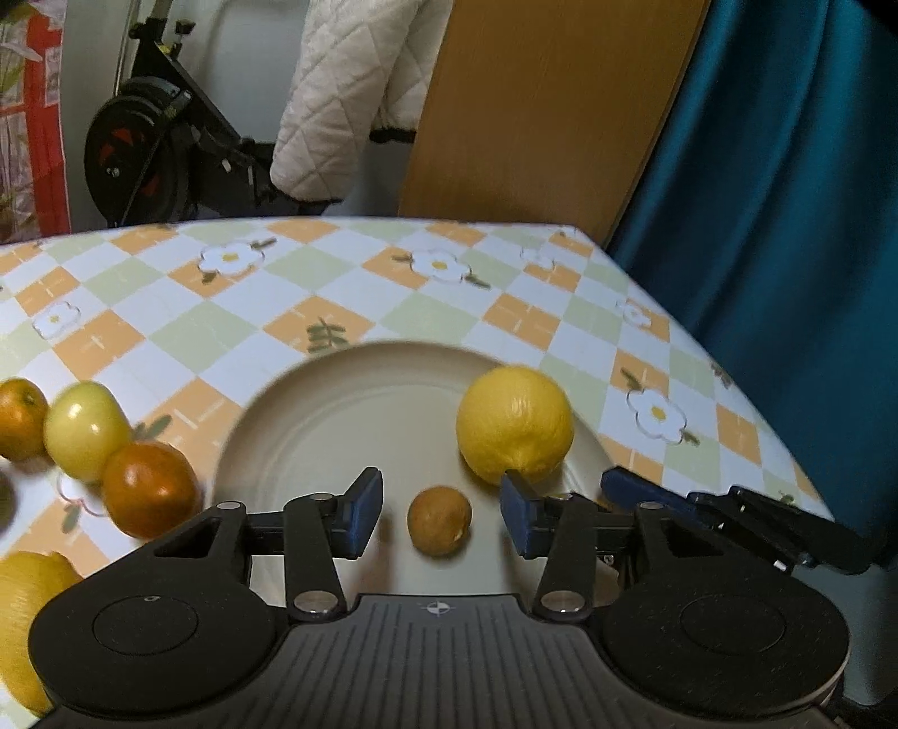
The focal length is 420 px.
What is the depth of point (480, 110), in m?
0.473
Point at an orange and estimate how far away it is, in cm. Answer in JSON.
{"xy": [151, 492], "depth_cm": 13.0}
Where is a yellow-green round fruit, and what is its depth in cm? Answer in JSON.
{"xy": [85, 426], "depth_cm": 13.3}
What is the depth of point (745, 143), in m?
0.376
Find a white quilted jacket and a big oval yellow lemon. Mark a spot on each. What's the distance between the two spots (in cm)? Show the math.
White quilted jacket: pixel (369, 54), depth ≈ 51.5 cm
Big oval yellow lemon: pixel (516, 419), depth ≈ 17.9 cm
Gap in the image plane ≈ 55.4 cm
Depth gap = 51.5 - 17.9 = 33.6 cm
Straight-line distance = √(gap in the image plane² + depth gap²) = √(55.4² + 33.6²) = 64.8 cm
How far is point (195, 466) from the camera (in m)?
0.178
